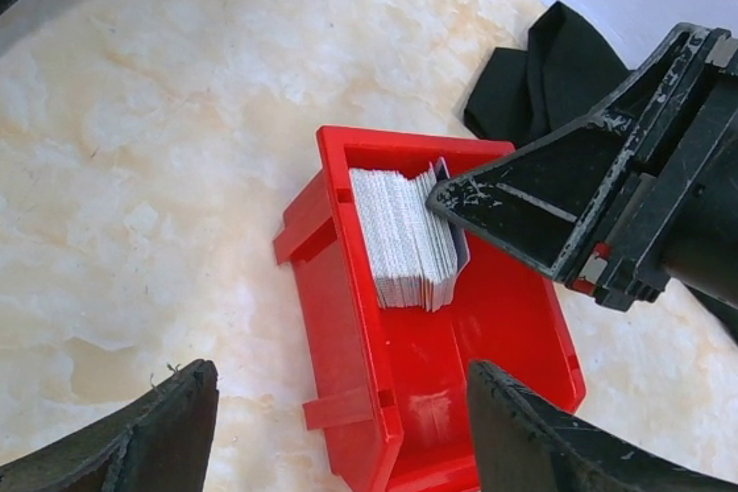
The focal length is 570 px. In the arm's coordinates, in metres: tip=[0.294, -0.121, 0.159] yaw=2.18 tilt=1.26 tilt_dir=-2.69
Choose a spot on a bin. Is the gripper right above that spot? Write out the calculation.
Bin: at (339, 314)
Where the gripper would land: (199, 435)
Error right in the picture ≈ 0.047 m
Error up in the picture ≈ 0.052 m
Picture right, in the arm's axes = (cos(yaw), sin(yaw)) = (cos(2.18), sin(2.18)) = (-0.572, 0.820)
Picture up, in the arm's axes = (-sin(yaw), cos(yaw)) = (-0.820, -0.572)
Move = error right × picture right + error up × picture up = 0.047 × (-0.572, 0.820) + 0.052 × (-0.820, -0.572) = (-0.070, 0.009) m
Goal = tip + move = (0.294, -0.121) + (-0.070, 0.009) = (0.224, -0.112) m
Distance to move = √((-0.070)² + 0.009²) = 0.071 m
Lined up (within 0.02 m)? 0.071 ≥ 0.02, so no
